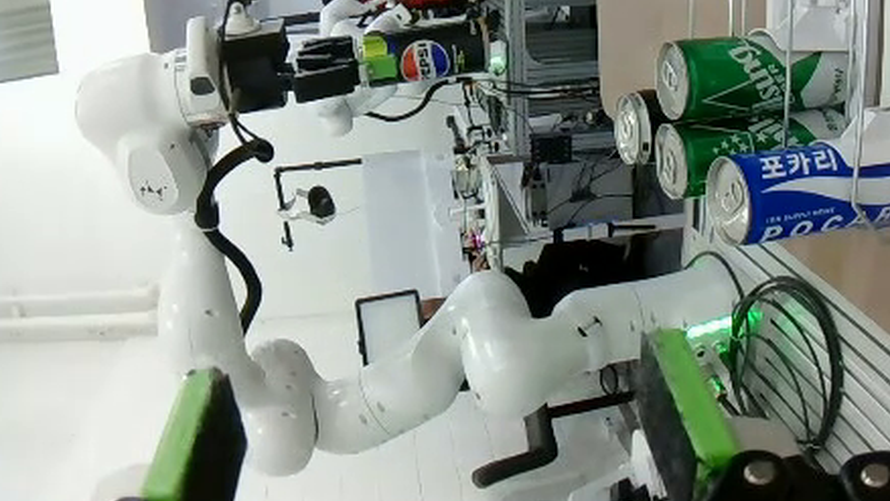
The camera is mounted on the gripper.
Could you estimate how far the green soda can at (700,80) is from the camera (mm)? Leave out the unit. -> 444
